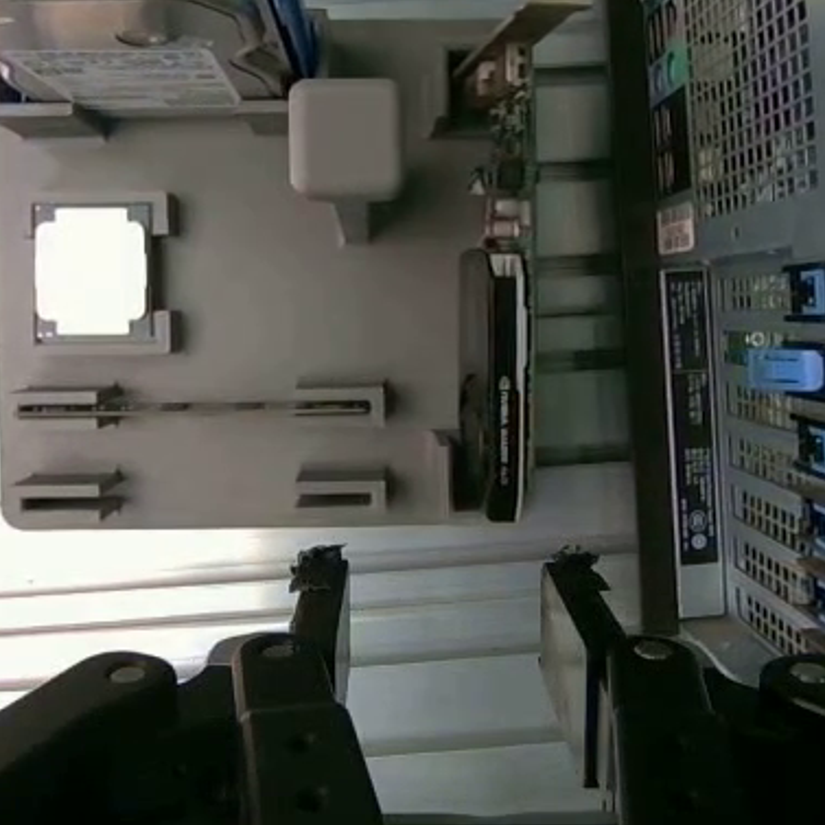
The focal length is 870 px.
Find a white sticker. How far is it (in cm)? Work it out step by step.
Pixel: (160, 77)
Edges: (38, 80), (226, 77)
Size in pixels = √((226 − 38)² + (80 − 77)²) = 188 px
Physical size ≈ 6.4 cm
Distance from the camera = focal length × physical size ÷ size in pixels = 870 × 6.4 ÷ 188 = 29.6 cm
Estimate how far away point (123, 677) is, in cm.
10.0
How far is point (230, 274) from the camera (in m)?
0.354
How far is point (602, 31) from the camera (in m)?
0.354
